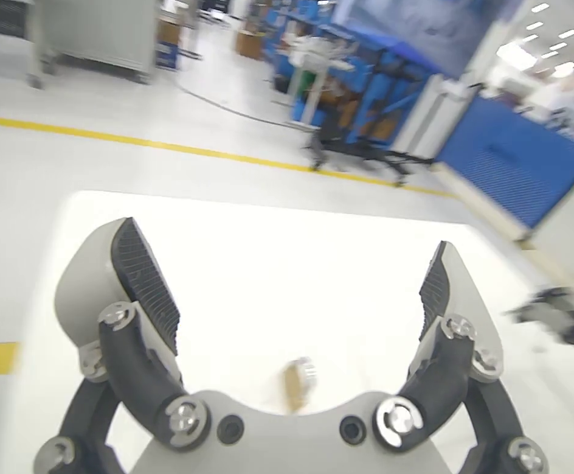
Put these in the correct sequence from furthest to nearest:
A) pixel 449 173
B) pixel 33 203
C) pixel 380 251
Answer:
pixel 449 173
pixel 33 203
pixel 380 251

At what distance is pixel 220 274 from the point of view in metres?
0.414

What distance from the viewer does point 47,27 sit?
2.368 meters

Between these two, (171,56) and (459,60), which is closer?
(459,60)

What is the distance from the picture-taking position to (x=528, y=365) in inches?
19.18

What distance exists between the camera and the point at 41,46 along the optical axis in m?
2.259

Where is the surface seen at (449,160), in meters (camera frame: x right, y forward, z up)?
(1.982, 3.412, 0.932)

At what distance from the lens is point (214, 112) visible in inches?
114.68

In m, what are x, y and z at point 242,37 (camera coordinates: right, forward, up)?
(-0.947, 6.004, 4.256)

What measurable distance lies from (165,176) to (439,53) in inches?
100.85

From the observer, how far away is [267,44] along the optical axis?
20.047 ft

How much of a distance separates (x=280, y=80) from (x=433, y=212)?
3347mm

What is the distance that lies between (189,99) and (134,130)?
102.7cm

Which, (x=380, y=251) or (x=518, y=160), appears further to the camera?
(x=518, y=160)

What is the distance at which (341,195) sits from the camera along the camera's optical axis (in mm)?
2423

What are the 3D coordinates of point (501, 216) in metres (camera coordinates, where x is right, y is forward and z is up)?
(2.231, 2.878, 0.205)

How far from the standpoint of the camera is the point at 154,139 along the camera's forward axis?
7.091 feet

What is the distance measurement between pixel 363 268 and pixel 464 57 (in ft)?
10.175

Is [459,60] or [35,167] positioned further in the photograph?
[459,60]

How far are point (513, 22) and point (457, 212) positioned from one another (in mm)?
1885

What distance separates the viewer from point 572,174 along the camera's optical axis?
2.330 m

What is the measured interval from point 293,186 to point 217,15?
6.688 metres

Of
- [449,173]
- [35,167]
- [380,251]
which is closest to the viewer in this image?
[380,251]
